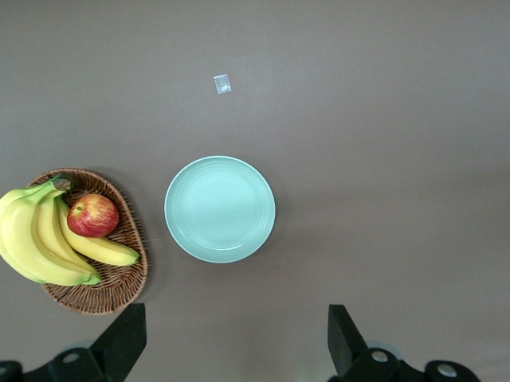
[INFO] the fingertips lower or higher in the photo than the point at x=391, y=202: Lower.
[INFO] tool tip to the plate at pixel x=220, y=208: 416 mm.
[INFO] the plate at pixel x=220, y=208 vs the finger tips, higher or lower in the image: Higher.
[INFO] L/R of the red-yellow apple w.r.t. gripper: Left.
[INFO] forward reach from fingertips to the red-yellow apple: 338 mm.
